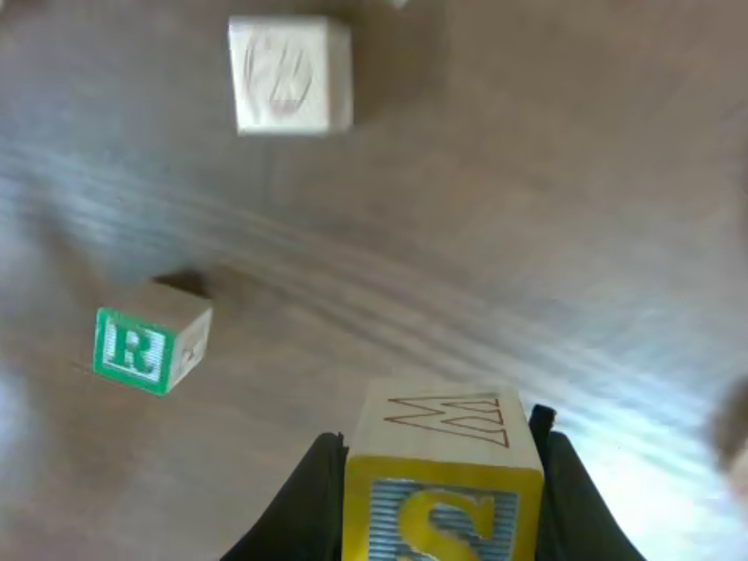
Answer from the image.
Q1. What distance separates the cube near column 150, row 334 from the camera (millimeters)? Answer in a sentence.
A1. Relative to the camera, the cube near column 150, row 334 sits at a depth of 186 millimeters.

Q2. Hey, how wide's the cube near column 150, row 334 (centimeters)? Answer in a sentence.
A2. The true width of the cube near column 150, row 334 is 4.2 centimeters.

